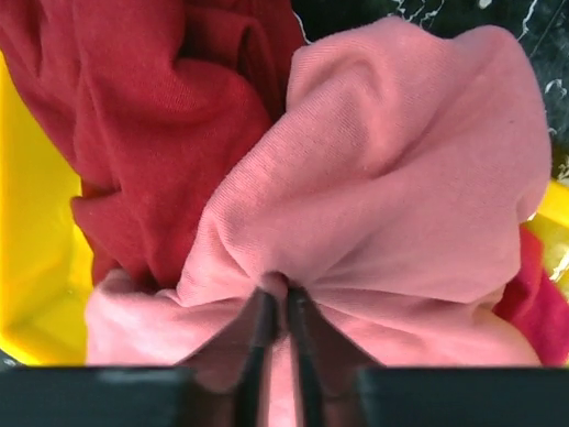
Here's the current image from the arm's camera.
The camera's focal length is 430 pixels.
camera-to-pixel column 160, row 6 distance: 119 mm.
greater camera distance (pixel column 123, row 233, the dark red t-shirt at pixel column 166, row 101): Pixel column 123, row 233.
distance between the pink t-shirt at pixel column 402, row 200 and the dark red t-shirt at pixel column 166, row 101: 74 mm.
